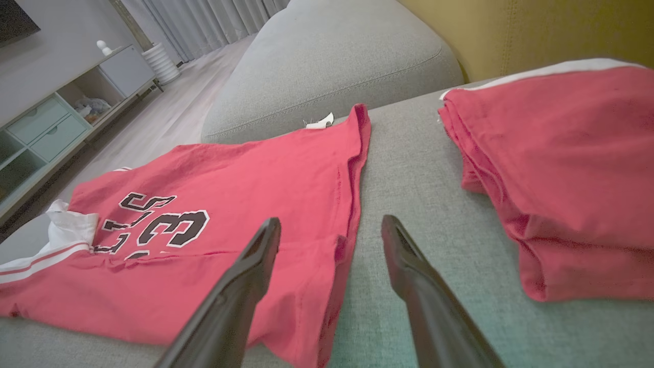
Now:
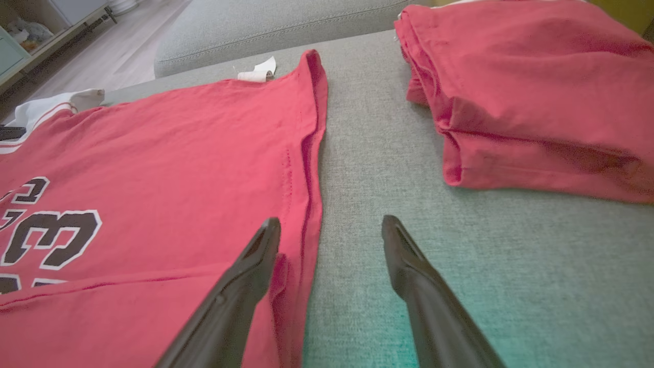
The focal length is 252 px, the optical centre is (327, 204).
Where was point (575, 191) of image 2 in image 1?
out of view
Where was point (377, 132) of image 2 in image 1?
[435, 226]
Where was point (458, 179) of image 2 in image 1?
[540, 293]
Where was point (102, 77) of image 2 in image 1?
[152, 140]
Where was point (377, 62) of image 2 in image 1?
[420, 140]
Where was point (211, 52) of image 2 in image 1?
[251, 125]
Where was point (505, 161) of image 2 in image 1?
[592, 274]
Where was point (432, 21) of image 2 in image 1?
[480, 110]
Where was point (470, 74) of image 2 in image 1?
[536, 174]
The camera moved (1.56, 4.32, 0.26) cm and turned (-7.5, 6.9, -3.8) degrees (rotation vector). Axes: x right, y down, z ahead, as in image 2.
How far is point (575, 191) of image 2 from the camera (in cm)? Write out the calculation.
Match in image 1: out of view, so can't triangulate
Depth by eye ≈ 11.9 cm
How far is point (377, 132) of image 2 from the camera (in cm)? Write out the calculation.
Match in image 1: (435, 226)
Lens distortion: small
With the camera's turn undone = (435, 226) rotated by (7.5, -6.9, 3.8) degrees = (400, 199)
Disparity in y = 199 - 132 = 67 px
Pixels from centre = 199 - 204 = -5 px
Depth = (focal length · move down - pixels from centre · move ahead) / disparity = (252 · 4.32 - (-5) · 0.26) / 67 = (1088.64 - (-1.3)) / 67 = 1089.94 / 67 = 16.3 cm
